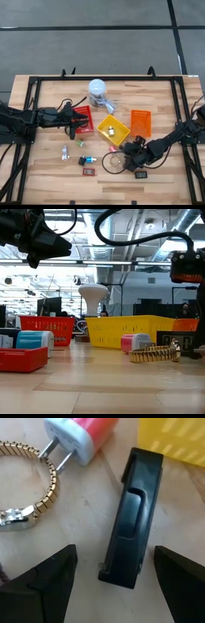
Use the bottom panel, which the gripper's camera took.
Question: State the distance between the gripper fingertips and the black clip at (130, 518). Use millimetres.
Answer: approx 36 millimetres

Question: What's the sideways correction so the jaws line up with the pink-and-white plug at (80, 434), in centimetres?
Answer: I'd say 1.9 centimetres to the left.

